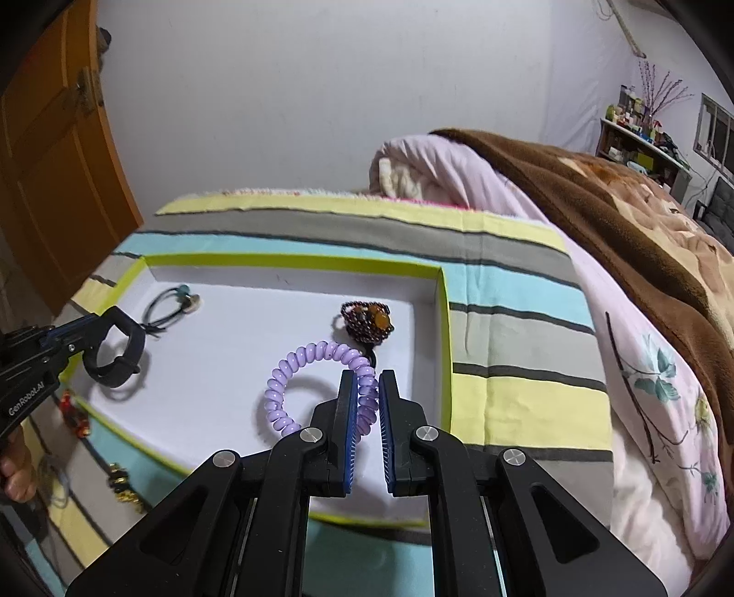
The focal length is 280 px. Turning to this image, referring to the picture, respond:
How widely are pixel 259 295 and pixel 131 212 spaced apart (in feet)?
3.026

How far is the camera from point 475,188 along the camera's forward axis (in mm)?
389

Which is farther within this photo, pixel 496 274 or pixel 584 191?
pixel 584 191

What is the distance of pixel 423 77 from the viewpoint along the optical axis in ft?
2.936

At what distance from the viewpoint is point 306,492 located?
6.3 centimetres

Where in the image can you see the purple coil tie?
(312,363)

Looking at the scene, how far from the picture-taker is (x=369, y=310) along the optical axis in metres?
0.171

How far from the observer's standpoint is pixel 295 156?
1055 millimetres

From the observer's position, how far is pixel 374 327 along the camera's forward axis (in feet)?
0.536

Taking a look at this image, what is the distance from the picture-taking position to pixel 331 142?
3.436 feet

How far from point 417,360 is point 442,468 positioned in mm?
108

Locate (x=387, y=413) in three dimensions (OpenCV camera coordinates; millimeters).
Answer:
(8, 35, 90)

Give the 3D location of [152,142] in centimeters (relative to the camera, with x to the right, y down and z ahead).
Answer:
(-90.0, -70.1, 77.9)

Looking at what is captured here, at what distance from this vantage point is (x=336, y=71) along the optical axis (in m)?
0.816

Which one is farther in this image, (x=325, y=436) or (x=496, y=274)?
(x=496, y=274)

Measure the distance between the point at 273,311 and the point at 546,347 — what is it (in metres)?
0.196

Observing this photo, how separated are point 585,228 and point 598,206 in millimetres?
58

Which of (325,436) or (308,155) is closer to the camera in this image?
(325,436)
